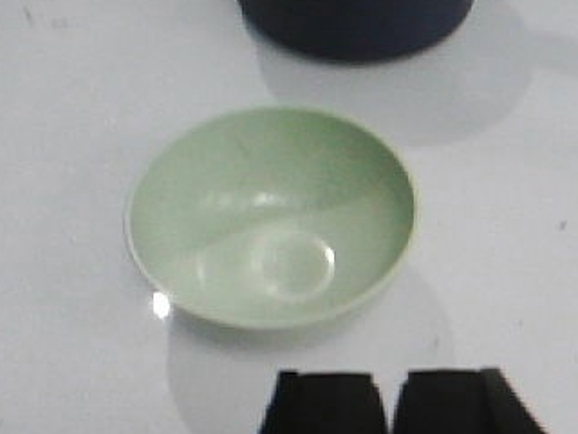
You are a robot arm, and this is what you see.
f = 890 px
What depth does the camera see the spot at <562, 320> at? (in centimeters) Number only. 43.4
How far off is the spot at <44, 185> from whoever took this picture? (in centimeters) Number only. 50.3
does the camera sit more than 61 cm from the spot at <295, 183>
Return a boolean. False
What's the depth to the spot at <344, 302>? (in centimeters) Number only. 44.7
How far away does the spot at <268, 170> sit from the point where this was shot? (in centimeters) Number only. 48.7
